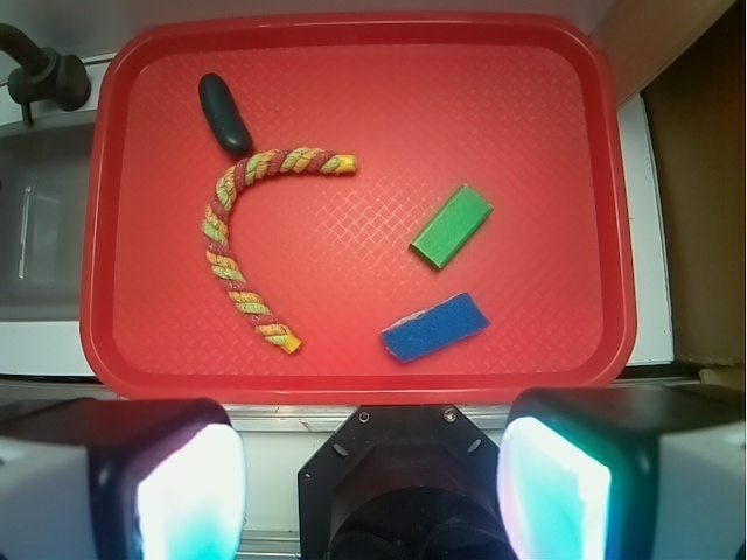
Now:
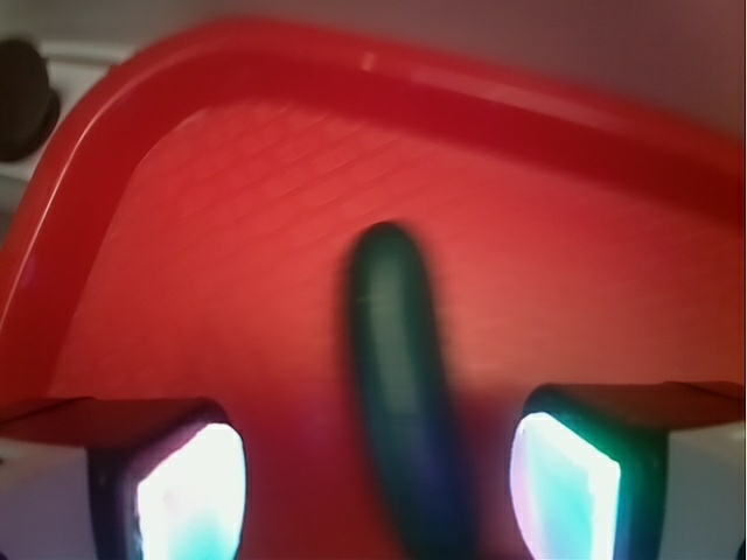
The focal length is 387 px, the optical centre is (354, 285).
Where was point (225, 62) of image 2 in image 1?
[129, 53]
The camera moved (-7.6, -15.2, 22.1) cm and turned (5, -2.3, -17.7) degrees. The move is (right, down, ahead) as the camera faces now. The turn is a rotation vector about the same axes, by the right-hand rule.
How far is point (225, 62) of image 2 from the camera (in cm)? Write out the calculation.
Match in image 1: (129, 53)
Lens distortion: too large to triangulate
Estimated depth ≈ 11.5 cm
